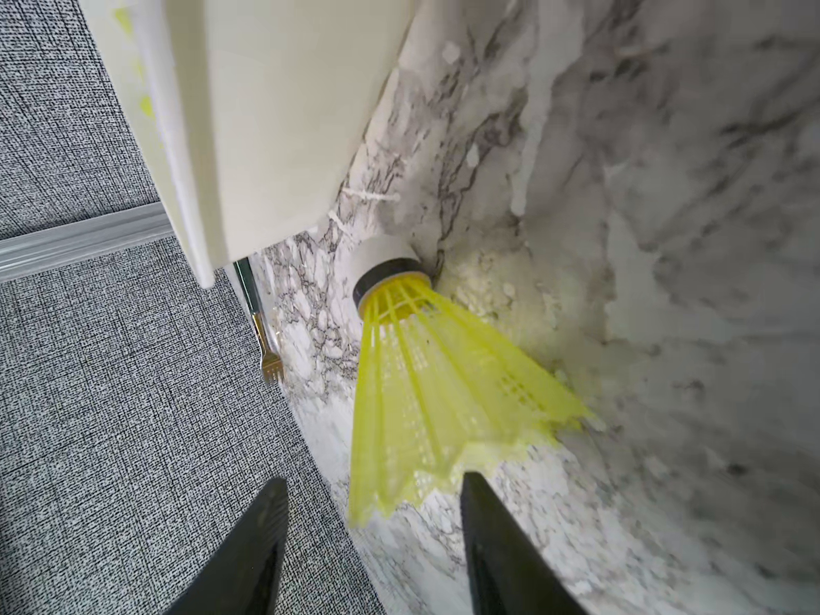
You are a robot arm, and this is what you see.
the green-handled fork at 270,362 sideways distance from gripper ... 129mm to the left
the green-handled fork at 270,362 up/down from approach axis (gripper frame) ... 165mm down
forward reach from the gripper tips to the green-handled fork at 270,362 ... 286mm
